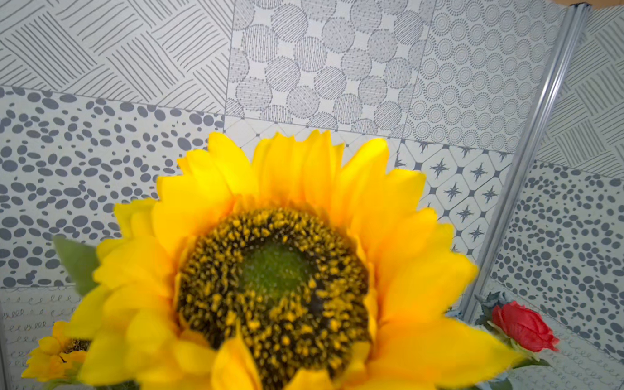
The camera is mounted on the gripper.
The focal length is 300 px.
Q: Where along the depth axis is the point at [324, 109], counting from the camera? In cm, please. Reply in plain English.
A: From where the picture was taken, the point at [324, 109] is about 63.8 cm away.
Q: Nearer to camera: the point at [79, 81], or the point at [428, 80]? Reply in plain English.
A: Measured from the camera, the closer of the point at [79, 81] and the point at [428, 80] is the point at [79, 81].
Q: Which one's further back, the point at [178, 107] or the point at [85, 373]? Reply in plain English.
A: Comparing how far the point at [178, 107] and the point at [85, 373] are from the camera, the farther is the point at [178, 107].
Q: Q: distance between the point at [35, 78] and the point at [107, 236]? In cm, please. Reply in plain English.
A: Measured in 3D, the distance from the point at [35, 78] to the point at [107, 236] is 27.0 cm.
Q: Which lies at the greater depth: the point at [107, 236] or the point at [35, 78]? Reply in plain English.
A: When the point at [107, 236] and the point at [35, 78] are compared by camera distance, the farther is the point at [107, 236].
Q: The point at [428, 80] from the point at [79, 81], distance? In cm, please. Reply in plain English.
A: The distance of the point at [428, 80] from the point at [79, 81] is about 68.6 cm.
